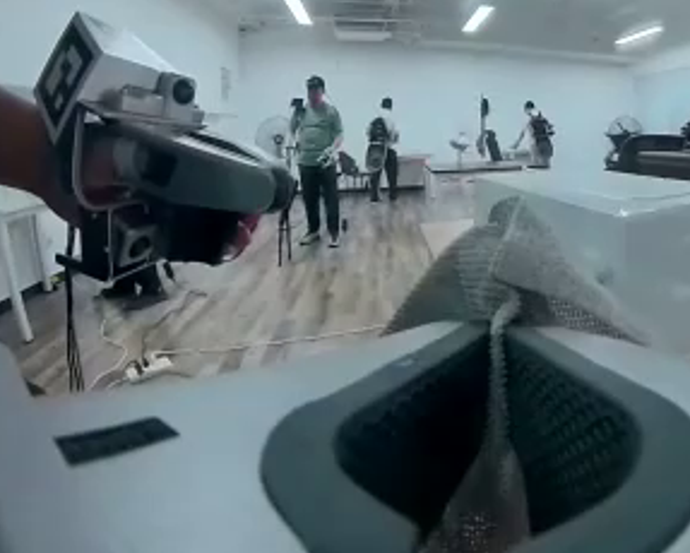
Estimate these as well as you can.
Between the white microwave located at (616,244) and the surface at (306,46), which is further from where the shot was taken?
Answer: Probably the surface at (306,46).
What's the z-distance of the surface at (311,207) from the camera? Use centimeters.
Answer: Depth: 413.9 centimeters.
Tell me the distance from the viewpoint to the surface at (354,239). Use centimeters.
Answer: Depth: 409.5 centimeters.
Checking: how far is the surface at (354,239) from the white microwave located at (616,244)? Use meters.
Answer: It's about 3.801 meters.
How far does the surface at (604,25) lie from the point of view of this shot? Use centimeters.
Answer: The surface at (604,25) sits about 360.4 centimeters away.
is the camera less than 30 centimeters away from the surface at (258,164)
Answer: Yep.
